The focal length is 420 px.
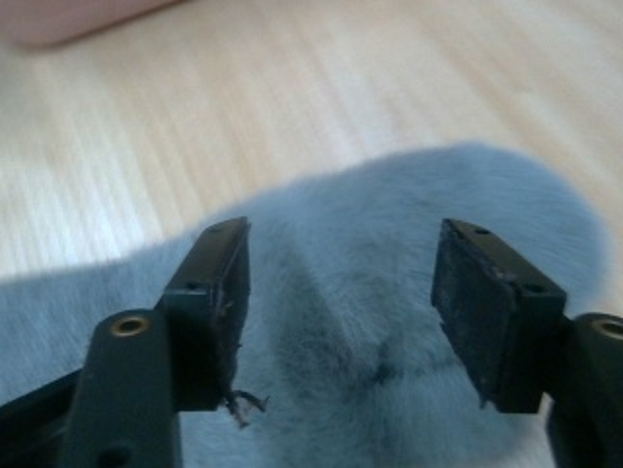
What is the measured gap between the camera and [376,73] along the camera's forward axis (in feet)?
0.677

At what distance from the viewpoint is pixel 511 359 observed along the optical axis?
0.073m

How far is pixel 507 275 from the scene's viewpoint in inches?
2.97

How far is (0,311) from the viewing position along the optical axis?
6.27 inches

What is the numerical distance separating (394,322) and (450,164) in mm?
78

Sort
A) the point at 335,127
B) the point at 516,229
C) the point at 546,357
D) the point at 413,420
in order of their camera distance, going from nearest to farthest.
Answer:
the point at 546,357 → the point at 413,420 → the point at 516,229 → the point at 335,127

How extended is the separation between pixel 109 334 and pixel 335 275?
103 millimetres

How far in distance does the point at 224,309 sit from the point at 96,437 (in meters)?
0.035

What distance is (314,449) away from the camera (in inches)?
5.01

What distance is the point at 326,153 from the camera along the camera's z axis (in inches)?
7.40

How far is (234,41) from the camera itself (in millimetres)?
215

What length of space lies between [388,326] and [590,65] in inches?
6.70

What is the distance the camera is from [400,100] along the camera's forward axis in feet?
0.654

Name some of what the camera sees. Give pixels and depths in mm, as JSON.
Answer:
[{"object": "mitten", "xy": [433, 184], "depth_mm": 179}]

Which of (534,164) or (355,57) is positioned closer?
(534,164)

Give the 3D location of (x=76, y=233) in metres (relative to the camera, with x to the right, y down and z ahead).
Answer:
(-0.097, 0.000, 0.173)

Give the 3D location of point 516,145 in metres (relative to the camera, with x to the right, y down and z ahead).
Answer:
(0.091, -0.039, 0.189)

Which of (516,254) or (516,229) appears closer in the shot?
(516,254)
